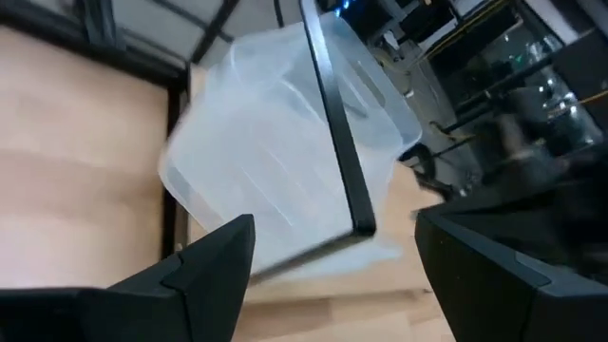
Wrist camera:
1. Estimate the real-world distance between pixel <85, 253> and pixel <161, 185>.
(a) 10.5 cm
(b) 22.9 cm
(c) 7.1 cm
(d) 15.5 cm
(c) 7.1 cm
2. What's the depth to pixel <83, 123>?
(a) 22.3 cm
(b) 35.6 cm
(a) 22.3 cm
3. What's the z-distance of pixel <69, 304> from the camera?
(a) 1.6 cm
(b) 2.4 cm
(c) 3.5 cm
(c) 3.5 cm
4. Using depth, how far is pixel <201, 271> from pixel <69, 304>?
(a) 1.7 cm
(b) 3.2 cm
(b) 3.2 cm
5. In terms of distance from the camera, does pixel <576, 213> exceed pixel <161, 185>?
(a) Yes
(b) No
(b) No
